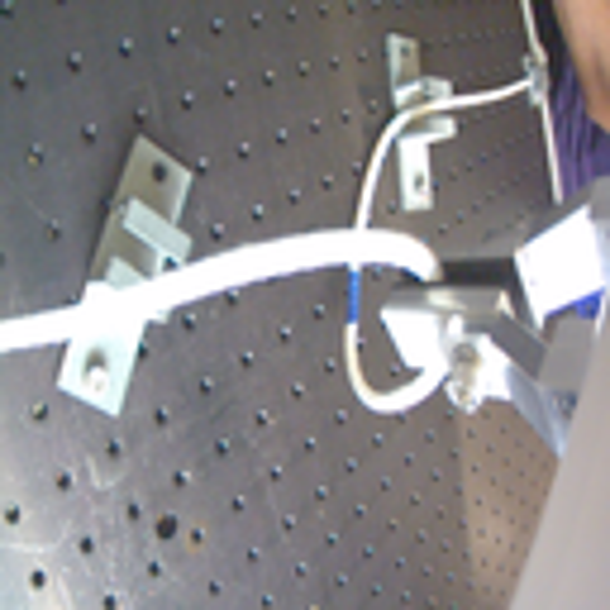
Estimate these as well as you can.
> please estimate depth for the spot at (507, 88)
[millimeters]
409
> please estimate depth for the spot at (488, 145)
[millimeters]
391
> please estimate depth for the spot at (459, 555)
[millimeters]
375
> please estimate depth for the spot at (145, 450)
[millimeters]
218
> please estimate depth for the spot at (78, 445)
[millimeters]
198
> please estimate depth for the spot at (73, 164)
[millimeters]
196
